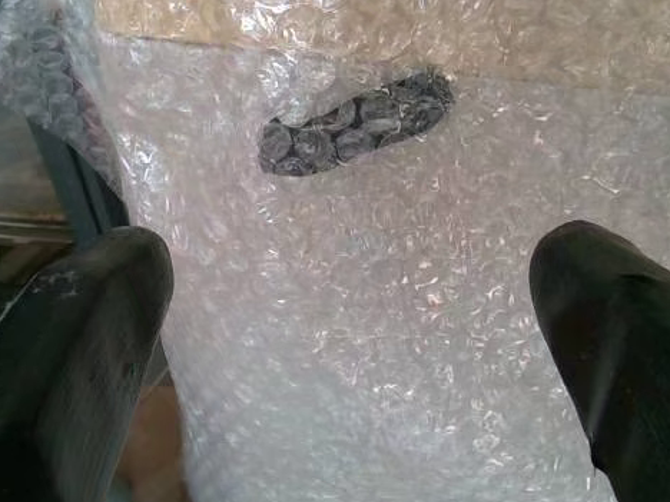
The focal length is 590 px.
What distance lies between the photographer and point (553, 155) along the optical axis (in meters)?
0.15

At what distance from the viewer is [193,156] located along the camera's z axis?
0.555ft

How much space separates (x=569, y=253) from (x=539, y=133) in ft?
0.20

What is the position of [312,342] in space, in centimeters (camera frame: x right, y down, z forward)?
(-0.8, 3.2, 20.9)

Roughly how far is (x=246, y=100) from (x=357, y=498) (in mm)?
205

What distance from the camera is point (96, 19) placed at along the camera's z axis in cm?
15.4

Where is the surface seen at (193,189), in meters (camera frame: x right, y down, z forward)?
(-0.043, -0.019, 0.177)

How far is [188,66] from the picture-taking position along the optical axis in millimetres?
152

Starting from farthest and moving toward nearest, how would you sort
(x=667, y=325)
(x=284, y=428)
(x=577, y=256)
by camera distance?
(x=284, y=428), (x=577, y=256), (x=667, y=325)

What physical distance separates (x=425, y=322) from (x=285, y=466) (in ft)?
0.41

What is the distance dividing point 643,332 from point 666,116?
0.288 ft

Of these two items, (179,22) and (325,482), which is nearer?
(179,22)

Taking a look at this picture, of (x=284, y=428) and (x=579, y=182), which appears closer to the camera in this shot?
(x=579, y=182)

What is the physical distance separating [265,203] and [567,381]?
0.10m

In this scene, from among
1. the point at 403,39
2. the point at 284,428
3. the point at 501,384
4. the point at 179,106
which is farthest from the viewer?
the point at 284,428

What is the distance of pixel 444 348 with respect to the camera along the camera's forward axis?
0.648ft

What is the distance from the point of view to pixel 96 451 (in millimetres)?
71

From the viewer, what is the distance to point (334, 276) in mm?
186

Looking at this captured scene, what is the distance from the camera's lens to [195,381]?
9.78 inches

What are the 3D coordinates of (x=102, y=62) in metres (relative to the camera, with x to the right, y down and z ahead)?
(-0.068, -0.055, 0.165)

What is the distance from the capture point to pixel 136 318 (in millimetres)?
86

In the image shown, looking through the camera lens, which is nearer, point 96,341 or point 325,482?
point 96,341

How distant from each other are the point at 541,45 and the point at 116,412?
117mm
